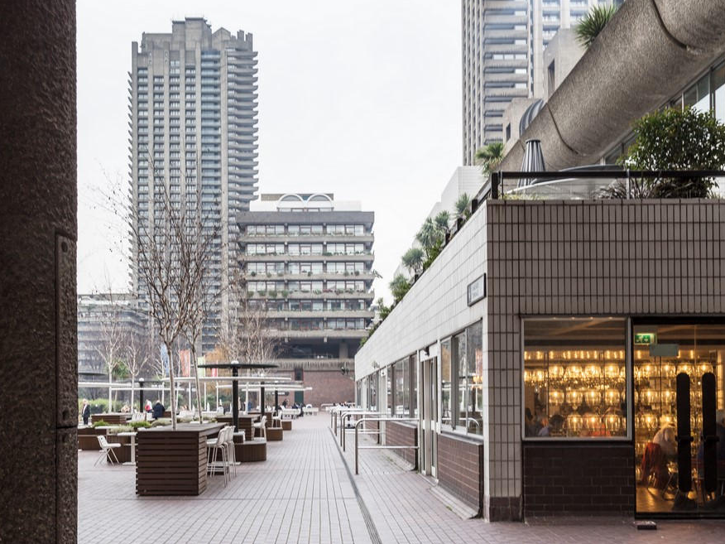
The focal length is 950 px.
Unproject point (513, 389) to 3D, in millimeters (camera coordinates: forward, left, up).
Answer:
(11499, -1836, -1429)

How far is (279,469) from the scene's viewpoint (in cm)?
2045

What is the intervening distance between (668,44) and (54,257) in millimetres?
20857

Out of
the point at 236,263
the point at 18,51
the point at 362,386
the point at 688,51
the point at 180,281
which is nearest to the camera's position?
the point at 18,51

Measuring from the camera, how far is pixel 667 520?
11.3m

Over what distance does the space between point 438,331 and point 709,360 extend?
247 inches

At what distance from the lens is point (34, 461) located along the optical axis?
4.31 ft

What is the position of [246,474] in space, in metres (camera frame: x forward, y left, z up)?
(19.31, 2.38, -4.13)

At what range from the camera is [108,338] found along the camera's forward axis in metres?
58.0

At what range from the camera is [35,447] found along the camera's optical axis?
131cm

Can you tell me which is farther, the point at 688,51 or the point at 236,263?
the point at 236,263

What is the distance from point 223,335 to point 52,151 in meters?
62.5

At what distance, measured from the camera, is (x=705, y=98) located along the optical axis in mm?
20261

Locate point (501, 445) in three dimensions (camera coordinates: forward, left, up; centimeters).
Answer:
(1145, -168, -210)

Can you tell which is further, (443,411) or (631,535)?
(443,411)

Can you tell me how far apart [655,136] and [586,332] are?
3.30 metres

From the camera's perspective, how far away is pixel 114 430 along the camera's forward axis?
2668cm

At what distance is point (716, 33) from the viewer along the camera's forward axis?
1886 cm

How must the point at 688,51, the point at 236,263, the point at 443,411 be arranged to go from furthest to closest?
the point at 236,263 → the point at 688,51 → the point at 443,411

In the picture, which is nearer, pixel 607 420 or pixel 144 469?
pixel 607 420

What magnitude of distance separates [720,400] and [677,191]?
2699 millimetres

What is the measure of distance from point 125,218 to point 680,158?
15.1 metres

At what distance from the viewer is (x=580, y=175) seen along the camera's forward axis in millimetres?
12203
